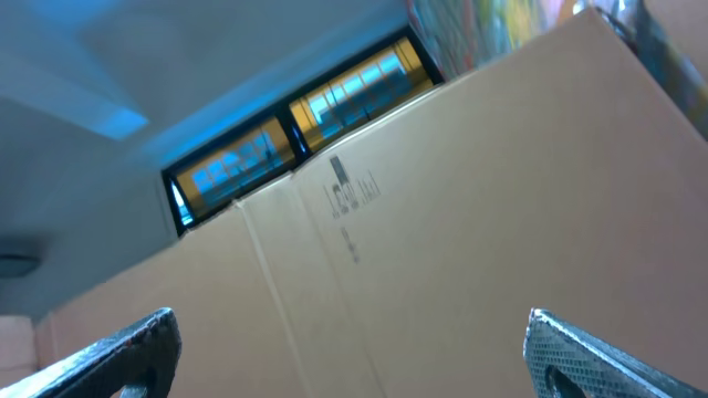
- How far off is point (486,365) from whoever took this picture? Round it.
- 61 cm
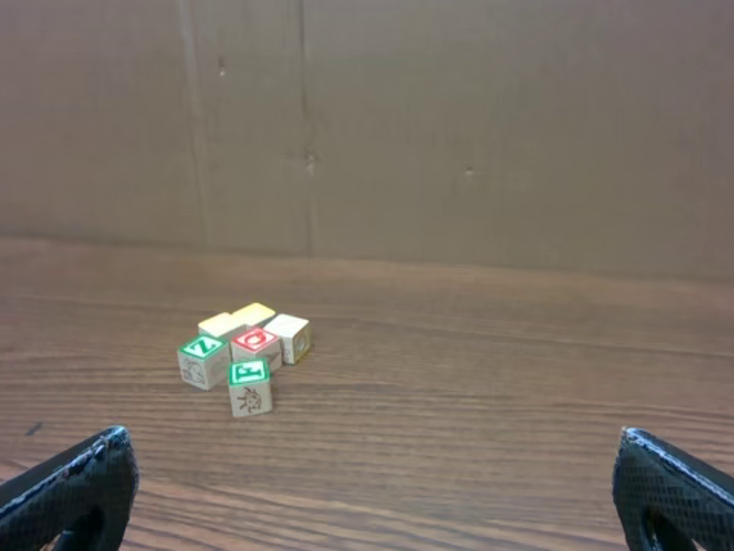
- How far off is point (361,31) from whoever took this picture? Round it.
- 53 cm
